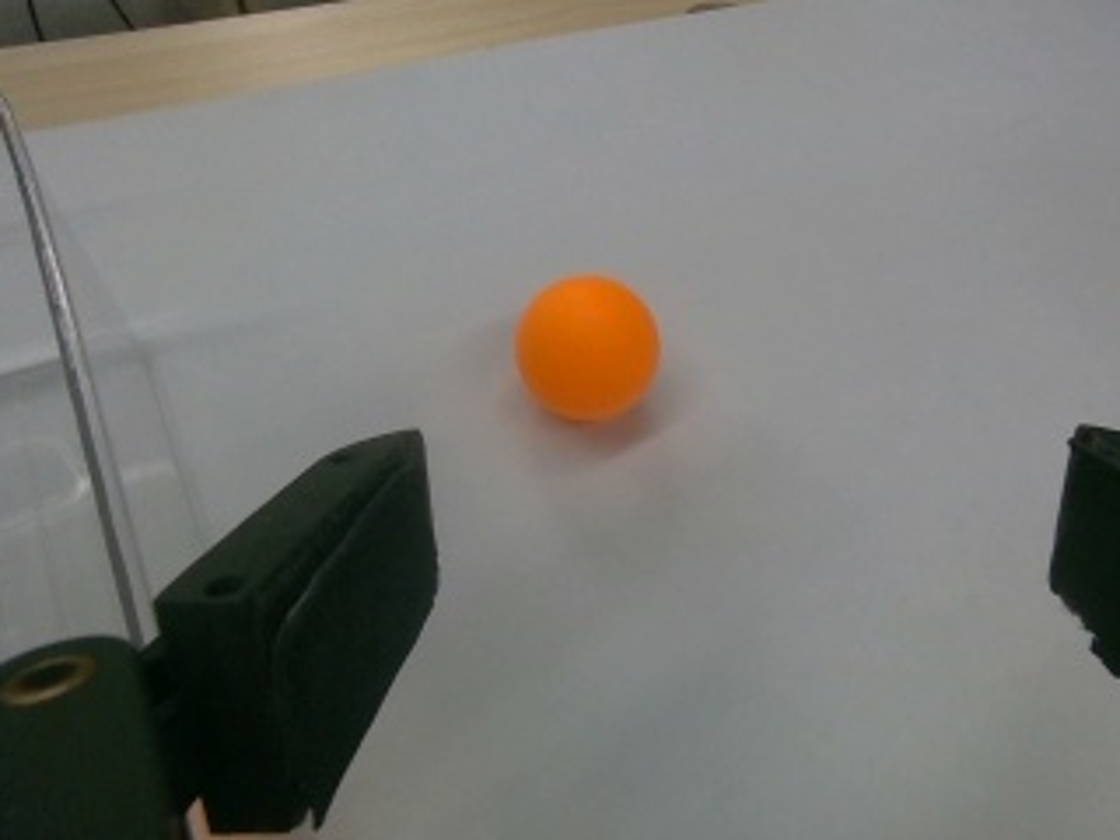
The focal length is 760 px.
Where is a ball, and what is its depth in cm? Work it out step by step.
Pixel: (586, 348)
Opposite edges: (588, 274), (588, 421)
Size in pixels = 421 − 274 = 147 px
Physical size ≈ 3.9 cm
Depth = focal length × physical size / size in pixels = 760 × 3.9 / 147 = 20.2 cm
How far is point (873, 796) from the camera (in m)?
0.170
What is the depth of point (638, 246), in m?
0.269
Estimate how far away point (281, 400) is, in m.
0.209
